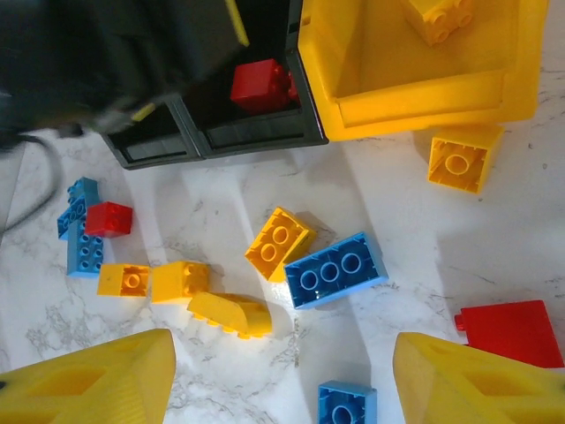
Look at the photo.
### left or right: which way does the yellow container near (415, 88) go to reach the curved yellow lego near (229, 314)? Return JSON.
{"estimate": "left"}

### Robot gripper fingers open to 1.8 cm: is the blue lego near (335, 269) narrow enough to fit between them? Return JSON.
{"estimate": false}

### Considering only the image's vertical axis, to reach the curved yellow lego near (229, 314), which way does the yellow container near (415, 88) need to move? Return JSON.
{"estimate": "down"}

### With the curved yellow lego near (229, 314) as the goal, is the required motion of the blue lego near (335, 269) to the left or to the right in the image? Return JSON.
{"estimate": "left"}

